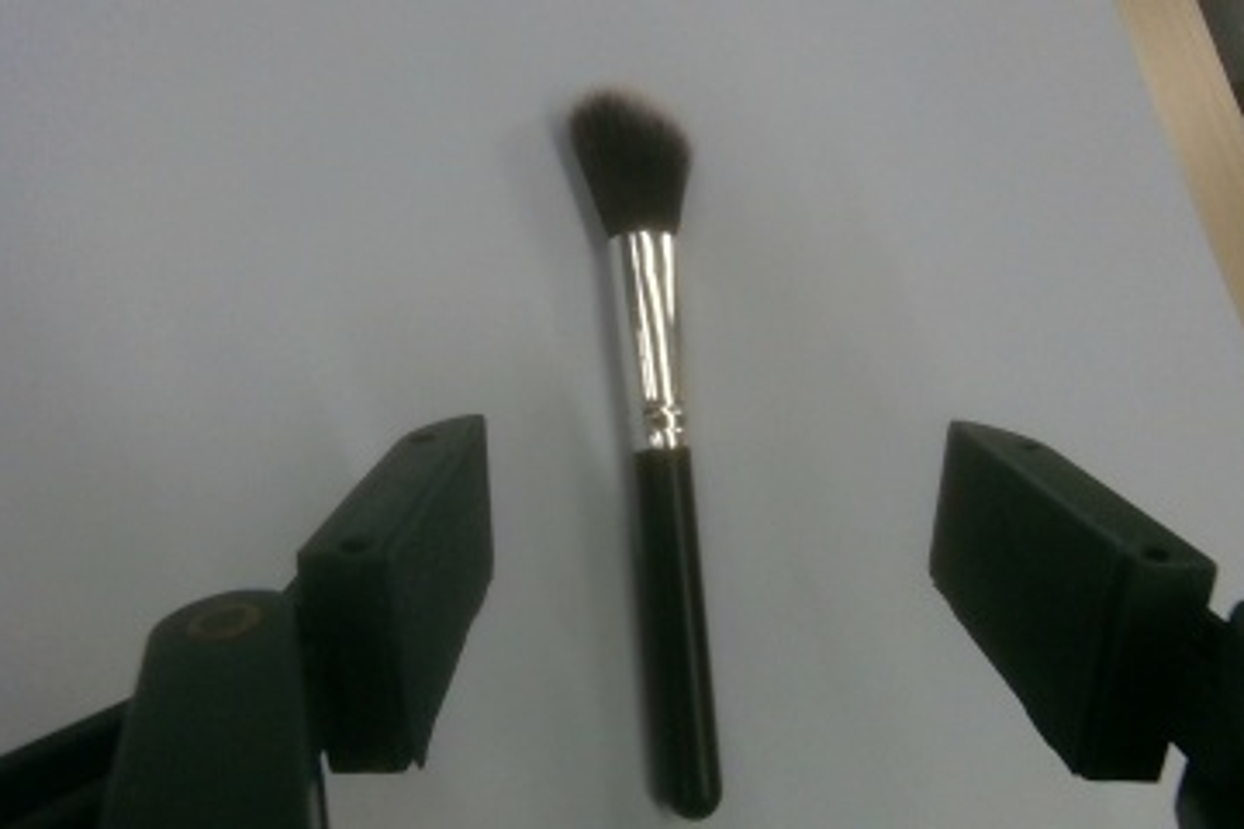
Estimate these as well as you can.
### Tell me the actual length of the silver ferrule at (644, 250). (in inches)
Maybe 2 in.

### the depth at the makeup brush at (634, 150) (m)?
The depth is 0.16 m.

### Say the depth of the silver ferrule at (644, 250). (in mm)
It's roughly 163 mm from the lens.

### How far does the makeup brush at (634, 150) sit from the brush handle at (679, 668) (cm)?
It's about 11 cm.

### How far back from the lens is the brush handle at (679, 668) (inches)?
Around 6 in.

